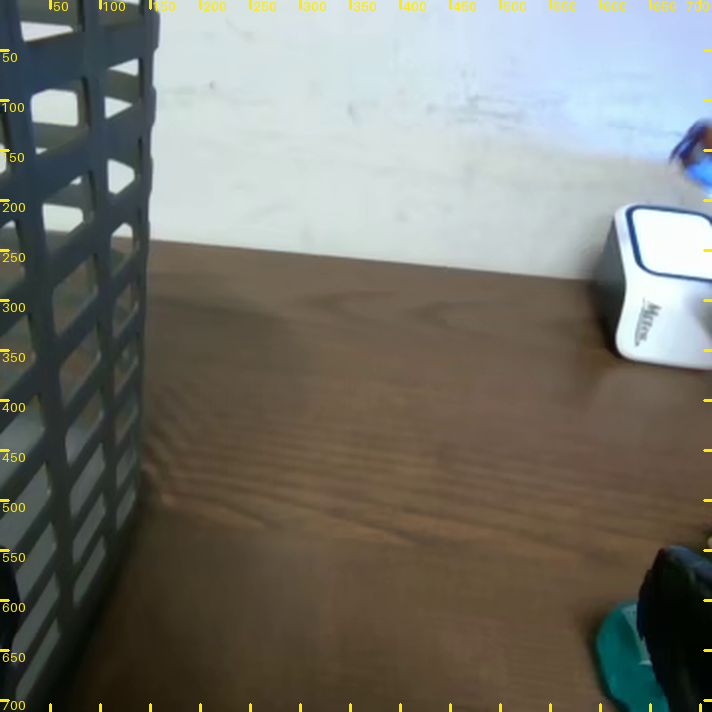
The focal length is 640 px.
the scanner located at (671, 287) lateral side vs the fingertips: right
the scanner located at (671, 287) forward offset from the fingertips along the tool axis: 0.361 metres
